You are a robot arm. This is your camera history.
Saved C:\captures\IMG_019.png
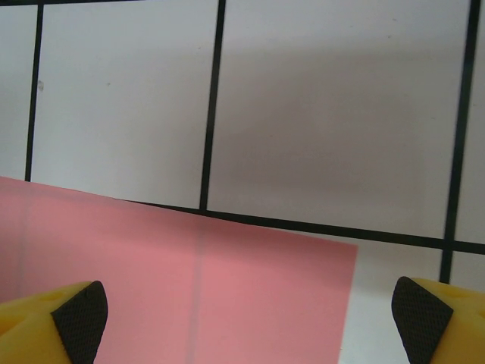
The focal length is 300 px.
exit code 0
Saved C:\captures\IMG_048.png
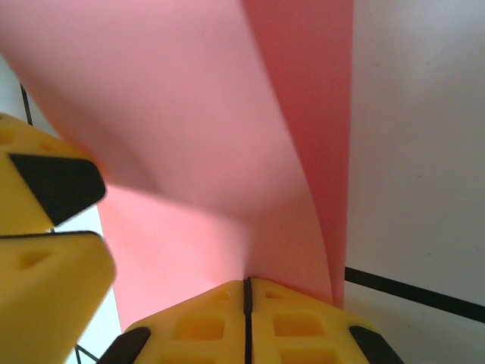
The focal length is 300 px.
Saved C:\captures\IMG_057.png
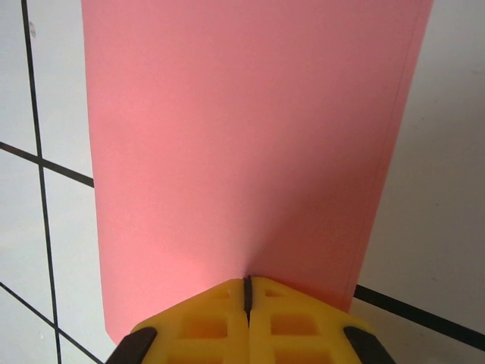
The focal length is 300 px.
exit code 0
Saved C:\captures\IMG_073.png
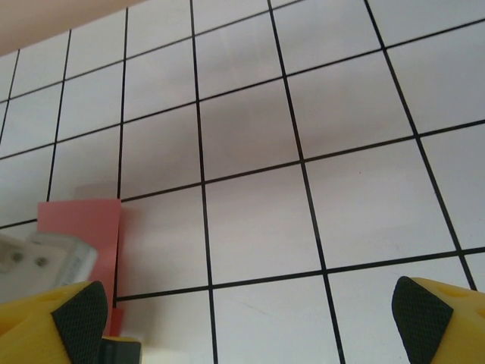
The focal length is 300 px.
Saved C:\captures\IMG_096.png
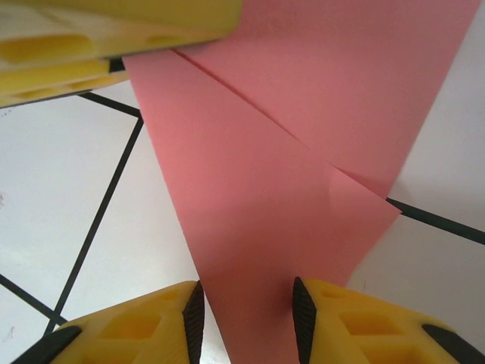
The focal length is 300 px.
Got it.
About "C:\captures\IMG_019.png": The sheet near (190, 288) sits 5 cm from the gripper's fingertips.
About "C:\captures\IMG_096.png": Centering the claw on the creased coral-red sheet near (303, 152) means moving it 2 cm to the right and 3 cm up.
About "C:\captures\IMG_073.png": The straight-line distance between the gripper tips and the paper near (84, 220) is 28 cm.
